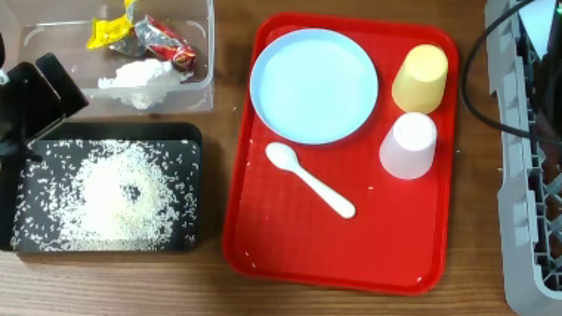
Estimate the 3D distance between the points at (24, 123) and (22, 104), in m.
0.02
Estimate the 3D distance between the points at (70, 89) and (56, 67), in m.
0.03
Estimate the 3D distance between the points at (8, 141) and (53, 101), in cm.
6.5
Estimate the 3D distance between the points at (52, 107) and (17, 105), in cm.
4.9
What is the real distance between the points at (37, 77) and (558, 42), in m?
0.50
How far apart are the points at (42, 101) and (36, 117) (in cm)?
1.8
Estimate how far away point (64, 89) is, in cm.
70.3
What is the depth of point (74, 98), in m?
0.70
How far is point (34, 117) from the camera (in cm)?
68.4
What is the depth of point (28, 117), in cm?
66.7
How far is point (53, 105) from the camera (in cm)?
68.5
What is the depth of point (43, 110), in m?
0.68
